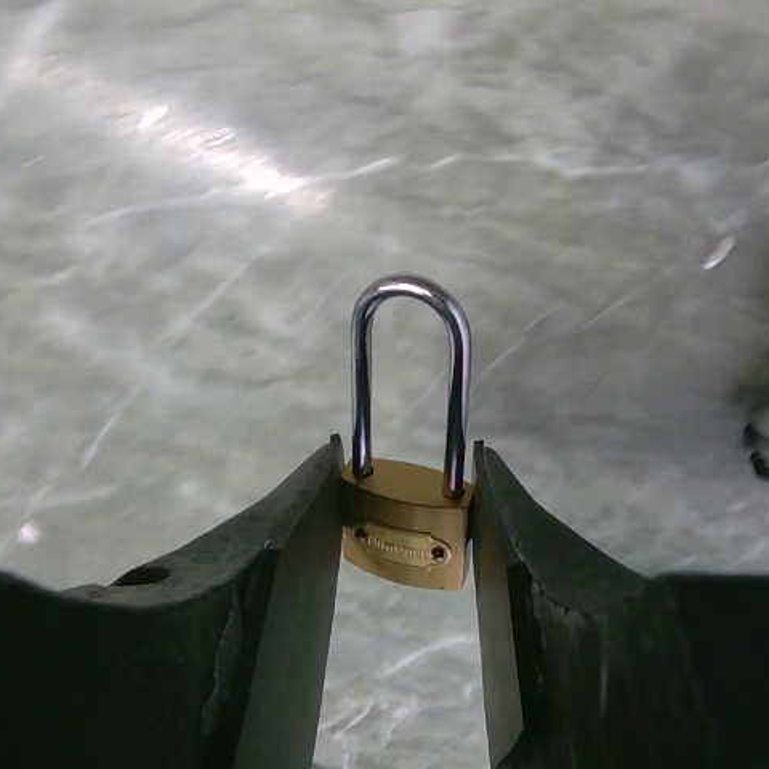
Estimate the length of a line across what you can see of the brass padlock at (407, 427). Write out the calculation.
True size ~ 6.6 cm
Opposite edges: (407, 276), (407, 583)
Apparent size = 583 - 276 = 307 px
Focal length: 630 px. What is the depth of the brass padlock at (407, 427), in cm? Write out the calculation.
Distance from the camera = focal length * true size / apparent size = 630 * 6.6 / 307 = 13.5 cm
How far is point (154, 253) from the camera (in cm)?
17.9
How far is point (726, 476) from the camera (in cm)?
18.3
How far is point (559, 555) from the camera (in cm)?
8.3
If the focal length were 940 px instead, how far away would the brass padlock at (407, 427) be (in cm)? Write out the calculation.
Distance from the camera = focal length * true size / apparent size = 940 * 6.6 / 307 = 20.2 cm
